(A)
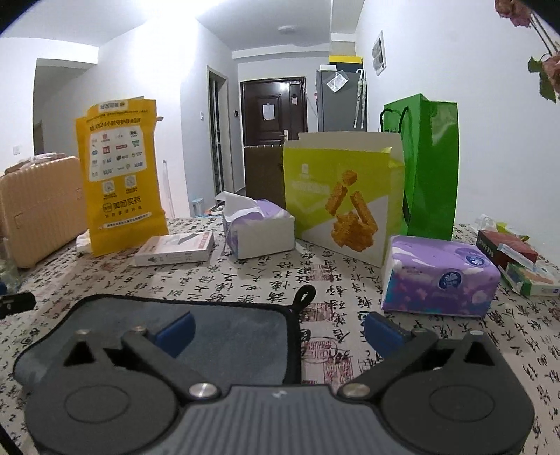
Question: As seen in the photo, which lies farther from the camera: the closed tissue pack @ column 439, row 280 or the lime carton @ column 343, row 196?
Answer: The lime carton

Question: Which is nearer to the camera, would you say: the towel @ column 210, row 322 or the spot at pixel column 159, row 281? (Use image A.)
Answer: The towel @ column 210, row 322

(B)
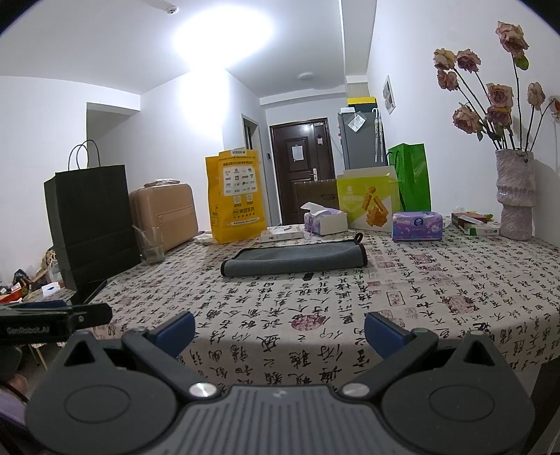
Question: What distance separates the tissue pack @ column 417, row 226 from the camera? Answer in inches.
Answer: Around 22.6 inches

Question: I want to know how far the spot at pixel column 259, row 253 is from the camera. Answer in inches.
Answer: Around 24.1 inches

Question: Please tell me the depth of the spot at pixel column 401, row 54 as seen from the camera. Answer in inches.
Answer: Around 53.0 inches

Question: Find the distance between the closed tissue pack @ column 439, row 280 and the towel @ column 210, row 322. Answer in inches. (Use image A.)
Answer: Around 9.4 inches

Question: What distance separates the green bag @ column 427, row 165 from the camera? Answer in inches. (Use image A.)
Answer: Around 13.4 inches

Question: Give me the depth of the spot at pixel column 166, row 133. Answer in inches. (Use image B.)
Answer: Around 119.2 inches

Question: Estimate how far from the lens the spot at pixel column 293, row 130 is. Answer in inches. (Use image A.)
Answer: Around 166.8 inches

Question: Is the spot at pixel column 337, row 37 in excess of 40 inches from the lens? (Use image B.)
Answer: Yes

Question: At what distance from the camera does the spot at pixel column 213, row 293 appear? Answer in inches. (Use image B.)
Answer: Around 17.5 inches

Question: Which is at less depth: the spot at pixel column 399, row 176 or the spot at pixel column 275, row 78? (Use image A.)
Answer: The spot at pixel column 399, row 176

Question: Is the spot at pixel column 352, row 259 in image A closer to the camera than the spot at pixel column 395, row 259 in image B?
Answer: Yes

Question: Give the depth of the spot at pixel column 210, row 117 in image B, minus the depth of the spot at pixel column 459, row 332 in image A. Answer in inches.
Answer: 104.5 inches

